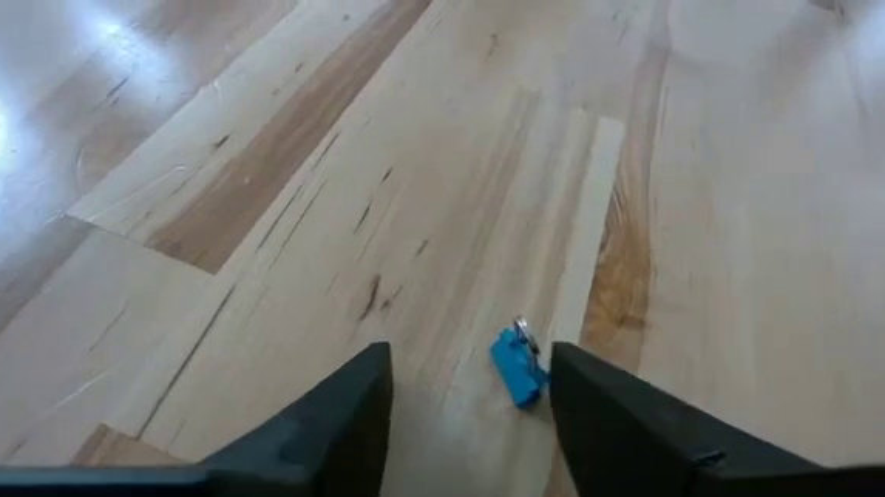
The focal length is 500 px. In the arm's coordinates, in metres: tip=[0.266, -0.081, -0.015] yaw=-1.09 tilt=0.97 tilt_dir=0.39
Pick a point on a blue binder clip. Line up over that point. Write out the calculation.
Blue binder clip: pixel (515, 352)
Spot straight below the gripper: (464, 396)
Offset right in the image ≈ 0.011 m
Offset up in the image ≈ 0.008 m
Image right, in the arm's axes = (cos(yaw), sin(yaw)) = (cos(-1.09), sin(-1.09)) = (0.462, -0.887)
Image up, in the arm's axes = (-sin(yaw), cos(yaw)) = (0.887, 0.462)
Move = offset right * image right + offset up * image up = 0.011 * (0.462, -0.887) + 0.008 * (0.887, 0.462) = (0.012, -0.006) m
Target = tip + move = (0.266, -0.081) + (0.012, -0.006) = (0.278, -0.087) m
Distance to move = sqrt(0.012^2 + (-0.006)^2) = 0.013 m
Lined up already (within 0.02 m)? 0.013 < 0.02, so yes
